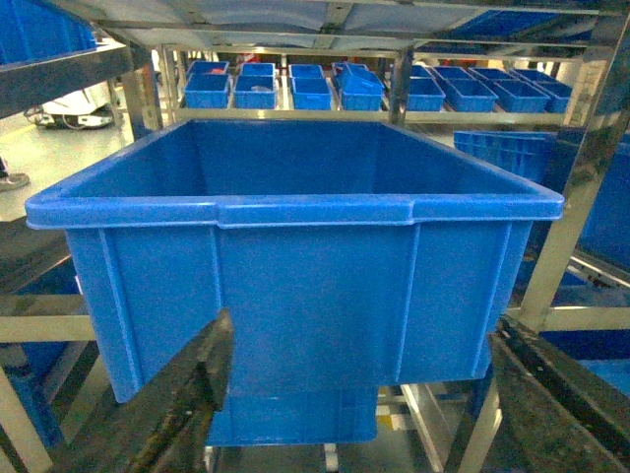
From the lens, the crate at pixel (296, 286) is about 0.277 m away.
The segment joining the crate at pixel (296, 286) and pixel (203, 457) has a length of 0.191 m.
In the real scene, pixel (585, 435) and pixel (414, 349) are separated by 0.249 m, point to point.
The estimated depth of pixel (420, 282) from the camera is 0.287 m.
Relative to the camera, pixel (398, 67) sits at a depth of 0.966 m.
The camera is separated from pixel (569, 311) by 0.463 m.
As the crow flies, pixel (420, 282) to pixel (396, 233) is 0.047 m.
